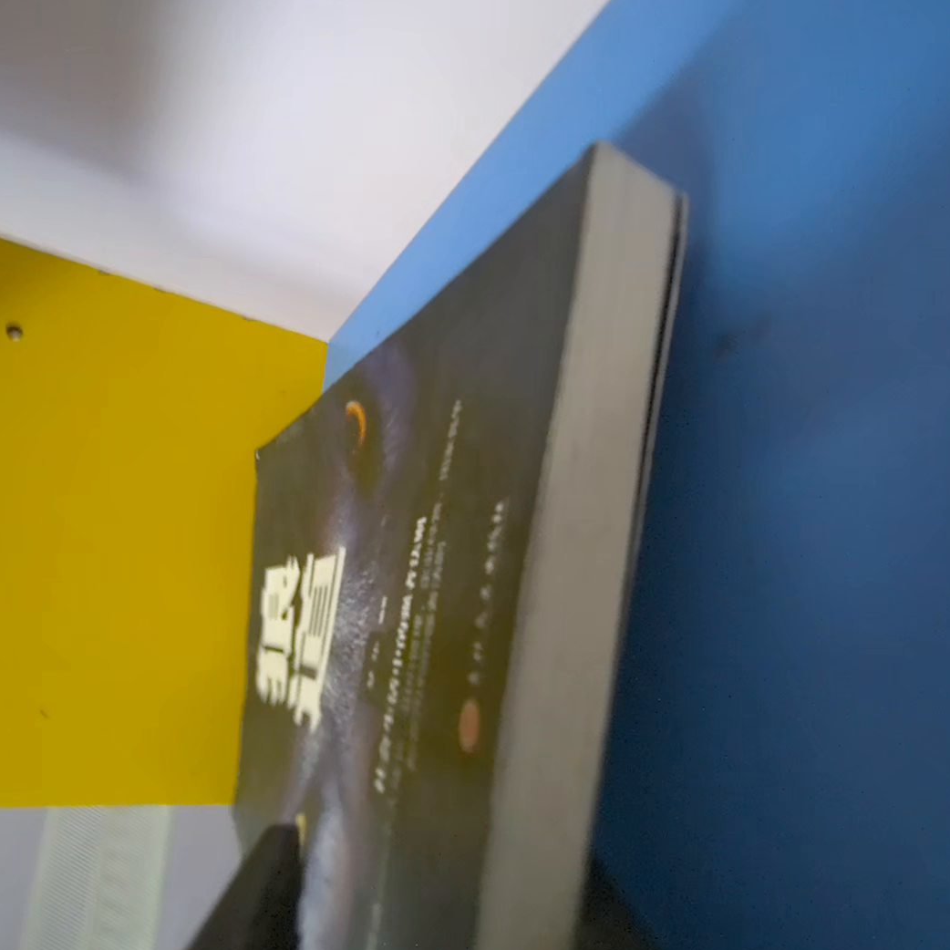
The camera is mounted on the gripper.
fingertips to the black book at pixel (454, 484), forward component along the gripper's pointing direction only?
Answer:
~34 millimeters.
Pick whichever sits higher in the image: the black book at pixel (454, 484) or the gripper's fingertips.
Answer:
The black book at pixel (454, 484).
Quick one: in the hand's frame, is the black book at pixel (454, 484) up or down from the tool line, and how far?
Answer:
42 millimeters up.
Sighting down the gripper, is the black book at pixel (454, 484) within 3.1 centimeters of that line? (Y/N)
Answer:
N.
